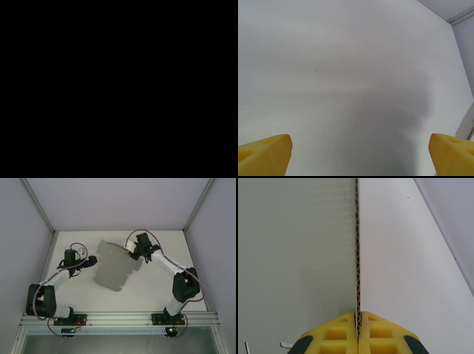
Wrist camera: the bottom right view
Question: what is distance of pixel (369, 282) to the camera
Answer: 11 in

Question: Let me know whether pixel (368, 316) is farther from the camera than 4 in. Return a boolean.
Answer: false

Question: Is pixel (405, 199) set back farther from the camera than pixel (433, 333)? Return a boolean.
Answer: true

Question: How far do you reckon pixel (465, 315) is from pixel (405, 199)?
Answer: 12 in

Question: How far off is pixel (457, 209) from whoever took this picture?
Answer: 14 in

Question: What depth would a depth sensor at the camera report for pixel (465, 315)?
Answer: 13 in

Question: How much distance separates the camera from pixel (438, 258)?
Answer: 14 in

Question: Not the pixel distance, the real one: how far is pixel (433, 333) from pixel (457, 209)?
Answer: 12 in

